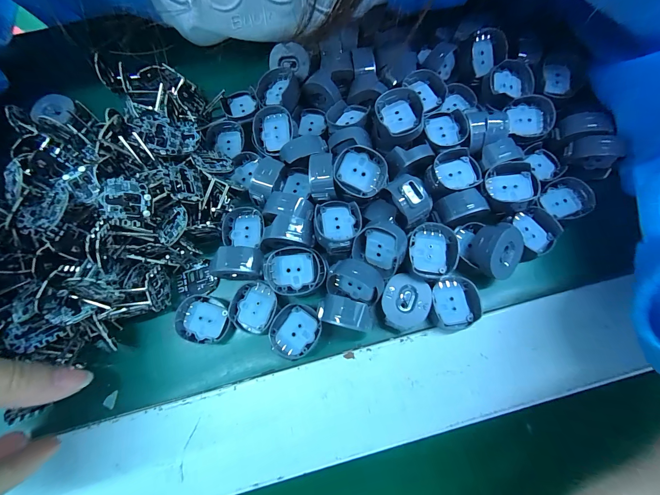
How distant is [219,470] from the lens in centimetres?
14.1

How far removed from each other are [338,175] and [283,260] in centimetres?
5.4

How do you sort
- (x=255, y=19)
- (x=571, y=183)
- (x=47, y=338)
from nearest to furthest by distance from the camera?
(x=47, y=338) < (x=571, y=183) < (x=255, y=19)

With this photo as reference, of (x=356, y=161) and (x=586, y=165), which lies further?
(x=586, y=165)

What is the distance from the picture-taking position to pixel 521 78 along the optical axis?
179mm

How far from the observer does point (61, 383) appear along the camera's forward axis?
0.13 m

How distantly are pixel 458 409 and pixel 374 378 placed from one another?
0.05 metres

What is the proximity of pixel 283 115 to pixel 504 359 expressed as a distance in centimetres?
18.7

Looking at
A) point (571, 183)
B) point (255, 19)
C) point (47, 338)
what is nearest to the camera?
point (47, 338)

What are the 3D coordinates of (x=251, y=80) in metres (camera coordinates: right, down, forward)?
(-0.058, -0.124, 0.209)

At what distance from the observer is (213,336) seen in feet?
0.50

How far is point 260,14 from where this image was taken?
186 millimetres

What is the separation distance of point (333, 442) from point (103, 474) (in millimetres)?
115

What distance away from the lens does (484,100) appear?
17.9 cm

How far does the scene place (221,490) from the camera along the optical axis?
13.9 cm

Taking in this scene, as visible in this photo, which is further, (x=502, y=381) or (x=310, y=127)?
(x=310, y=127)

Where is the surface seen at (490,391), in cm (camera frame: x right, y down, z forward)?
(8.4, 7.6, 14.8)

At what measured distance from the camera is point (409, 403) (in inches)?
5.77

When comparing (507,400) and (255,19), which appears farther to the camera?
(255,19)

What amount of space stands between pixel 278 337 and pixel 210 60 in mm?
210

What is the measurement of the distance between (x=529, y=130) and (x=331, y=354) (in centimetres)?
17.8

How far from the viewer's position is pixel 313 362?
0.503ft

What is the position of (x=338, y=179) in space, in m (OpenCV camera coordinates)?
(0.005, -0.037, 0.152)
